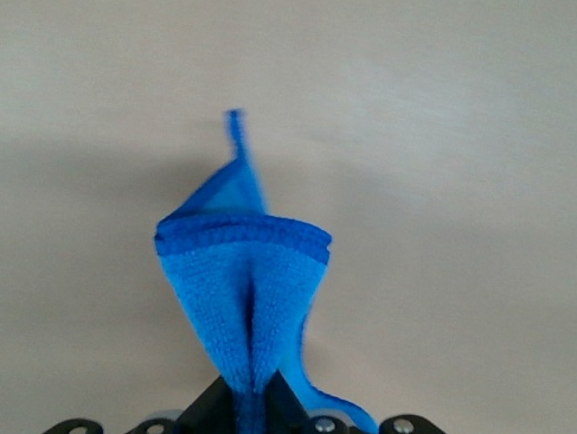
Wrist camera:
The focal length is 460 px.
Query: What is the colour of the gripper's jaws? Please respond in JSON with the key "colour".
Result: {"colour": "black"}
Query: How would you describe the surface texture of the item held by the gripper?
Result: Fuzzy, terry-like fabric
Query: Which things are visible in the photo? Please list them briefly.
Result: A cloth, gripper jaws, a plain surface
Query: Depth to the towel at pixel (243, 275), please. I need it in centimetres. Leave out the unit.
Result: 14.1
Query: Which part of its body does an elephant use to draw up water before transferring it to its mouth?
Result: An elephant uses its trunk to draw up water.
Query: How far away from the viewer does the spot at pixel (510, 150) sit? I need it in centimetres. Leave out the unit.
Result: 31.9
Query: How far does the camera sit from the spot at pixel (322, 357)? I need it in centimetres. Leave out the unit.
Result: 34.8
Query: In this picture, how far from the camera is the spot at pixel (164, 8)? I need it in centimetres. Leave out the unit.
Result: 31.3
